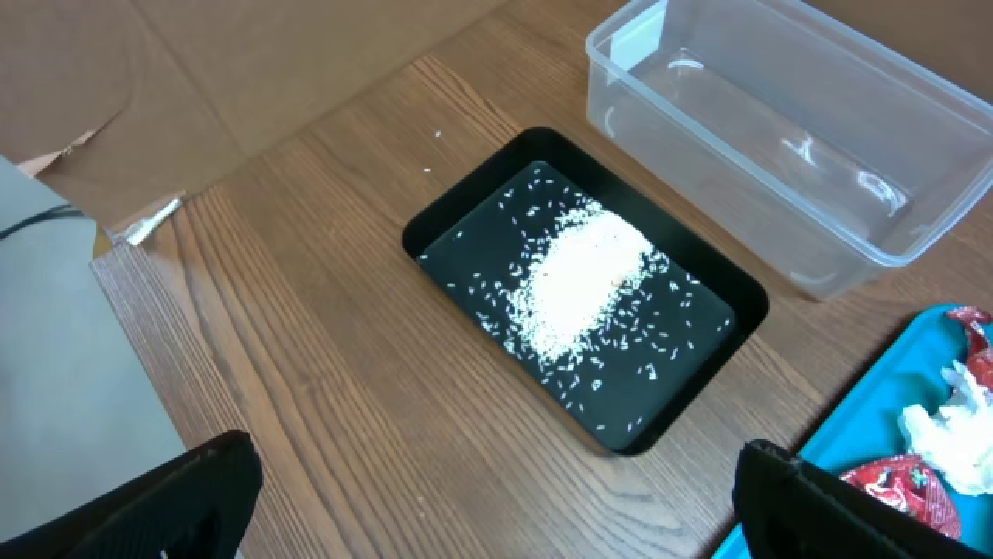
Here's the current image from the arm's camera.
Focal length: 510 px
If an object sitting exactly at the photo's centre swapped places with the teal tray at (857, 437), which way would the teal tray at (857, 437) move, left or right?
left
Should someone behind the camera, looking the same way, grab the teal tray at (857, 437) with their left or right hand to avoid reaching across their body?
right
